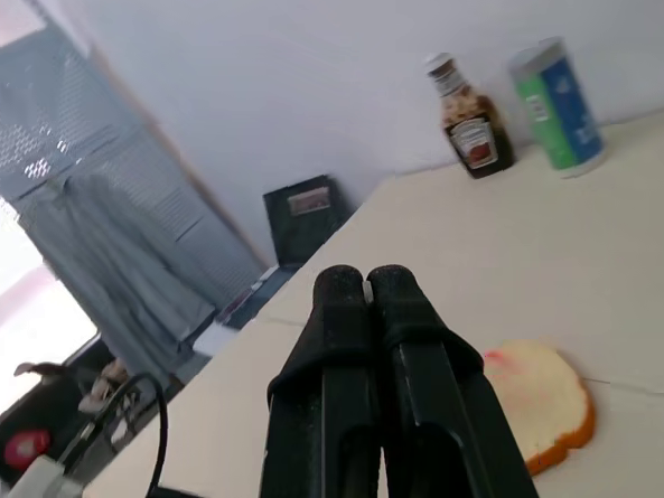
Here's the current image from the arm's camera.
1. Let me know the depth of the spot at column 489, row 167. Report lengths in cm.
63.6 cm
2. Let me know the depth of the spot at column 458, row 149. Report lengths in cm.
65.1 cm
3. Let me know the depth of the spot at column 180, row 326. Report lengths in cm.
144.2 cm
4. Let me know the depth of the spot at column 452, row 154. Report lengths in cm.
76.6 cm
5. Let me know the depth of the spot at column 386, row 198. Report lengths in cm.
82.5 cm
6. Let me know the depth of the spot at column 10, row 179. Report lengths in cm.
124.7 cm
